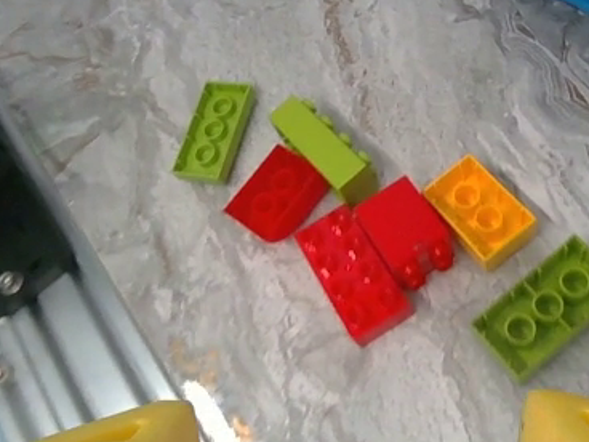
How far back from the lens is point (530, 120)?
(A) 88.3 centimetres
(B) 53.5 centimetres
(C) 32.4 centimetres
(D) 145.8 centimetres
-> (C) 32.4 centimetres
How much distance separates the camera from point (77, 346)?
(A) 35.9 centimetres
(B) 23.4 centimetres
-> (A) 35.9 centimetres
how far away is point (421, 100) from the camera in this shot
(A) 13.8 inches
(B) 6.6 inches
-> (A) 13.8 inches
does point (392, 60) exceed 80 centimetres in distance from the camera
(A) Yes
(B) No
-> (B) No
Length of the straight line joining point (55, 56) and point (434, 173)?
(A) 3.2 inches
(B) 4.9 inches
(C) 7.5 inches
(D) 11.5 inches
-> (D) 11.5 inches
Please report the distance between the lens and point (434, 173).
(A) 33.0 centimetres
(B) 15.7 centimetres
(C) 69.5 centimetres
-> (A) 33.0 centimetres
